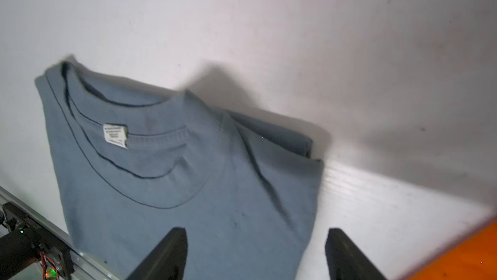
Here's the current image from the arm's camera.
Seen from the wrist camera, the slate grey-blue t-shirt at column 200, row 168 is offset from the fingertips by 3.6 cm left.
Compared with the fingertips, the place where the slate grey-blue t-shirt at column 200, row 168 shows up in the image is higher.
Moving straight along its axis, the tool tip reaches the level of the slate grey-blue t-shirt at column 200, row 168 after 5.4 cm.
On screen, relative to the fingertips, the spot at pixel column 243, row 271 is lower.
